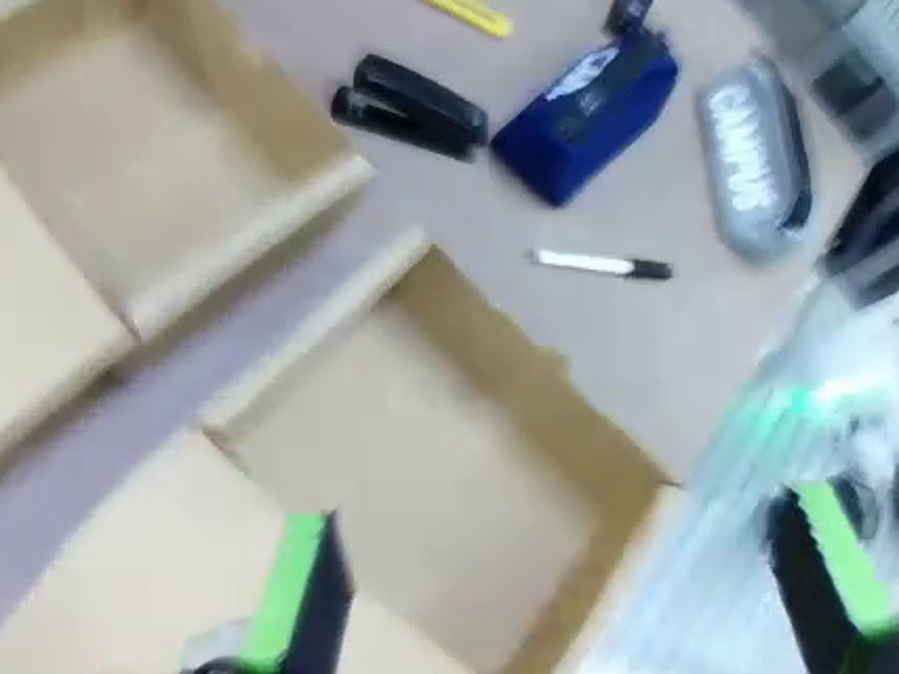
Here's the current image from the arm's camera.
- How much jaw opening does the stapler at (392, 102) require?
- 5.1 cm
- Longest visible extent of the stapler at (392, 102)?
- 11.2 cm
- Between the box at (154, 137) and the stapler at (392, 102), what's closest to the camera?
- The box
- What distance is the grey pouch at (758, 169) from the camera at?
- 75.4 cm
